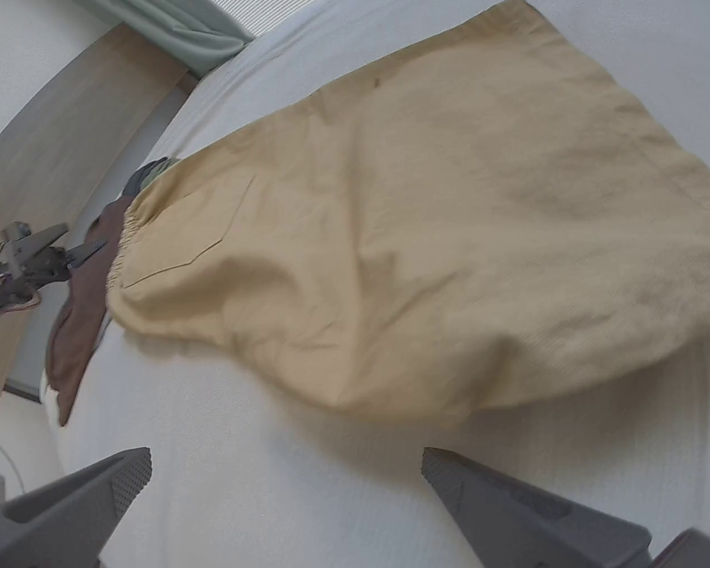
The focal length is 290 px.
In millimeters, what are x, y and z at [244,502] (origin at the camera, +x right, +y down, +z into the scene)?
(-50, 108, 115)

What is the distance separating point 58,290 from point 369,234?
1.002 meters

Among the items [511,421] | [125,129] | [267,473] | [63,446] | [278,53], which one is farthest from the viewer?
[125,129]

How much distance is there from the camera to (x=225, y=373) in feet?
0.539

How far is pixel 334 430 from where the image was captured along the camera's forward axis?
116mm

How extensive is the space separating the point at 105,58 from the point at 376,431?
145.9 cm

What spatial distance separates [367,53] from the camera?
11.02 inches

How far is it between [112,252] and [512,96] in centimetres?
52.9

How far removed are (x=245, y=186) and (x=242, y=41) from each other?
46.84 inches

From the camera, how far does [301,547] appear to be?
3.70 inches

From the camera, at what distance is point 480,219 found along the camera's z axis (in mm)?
131

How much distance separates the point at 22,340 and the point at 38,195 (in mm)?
456

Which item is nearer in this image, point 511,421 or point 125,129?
point 511,421

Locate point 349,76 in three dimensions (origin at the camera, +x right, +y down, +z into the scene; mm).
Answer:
(3, -178, 227)

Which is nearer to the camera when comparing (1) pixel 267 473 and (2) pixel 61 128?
(1) pixel 267 473

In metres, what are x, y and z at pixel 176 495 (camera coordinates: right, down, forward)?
(-0.106, 0.134, 0.133)

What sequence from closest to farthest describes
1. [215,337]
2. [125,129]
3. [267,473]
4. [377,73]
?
[267,473] → [215,337] → [377,73] → [125,129]

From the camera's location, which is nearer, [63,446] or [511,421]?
[511,421]

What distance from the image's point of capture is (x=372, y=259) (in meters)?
0.140

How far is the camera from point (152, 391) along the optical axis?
19.6 cm

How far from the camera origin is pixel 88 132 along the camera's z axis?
68.2 centimetres

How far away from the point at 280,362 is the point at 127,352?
254 mm

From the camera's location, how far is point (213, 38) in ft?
2.880
